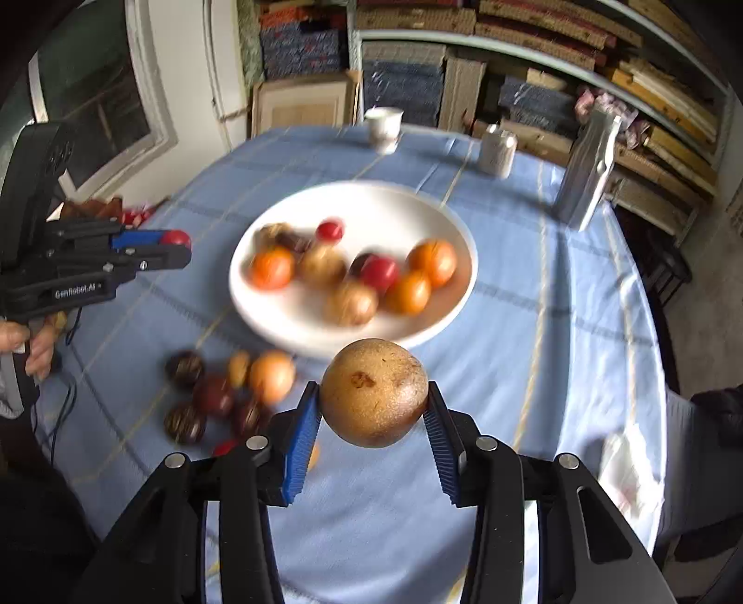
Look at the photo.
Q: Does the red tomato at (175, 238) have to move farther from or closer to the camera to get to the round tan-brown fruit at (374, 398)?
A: closer
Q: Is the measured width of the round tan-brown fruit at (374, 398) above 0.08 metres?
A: no
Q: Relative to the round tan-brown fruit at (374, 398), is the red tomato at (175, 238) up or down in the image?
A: up
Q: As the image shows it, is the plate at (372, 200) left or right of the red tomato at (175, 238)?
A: right
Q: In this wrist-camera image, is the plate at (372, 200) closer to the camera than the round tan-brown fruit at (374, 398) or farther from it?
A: farther
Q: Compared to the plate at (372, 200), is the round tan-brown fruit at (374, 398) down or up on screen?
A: down
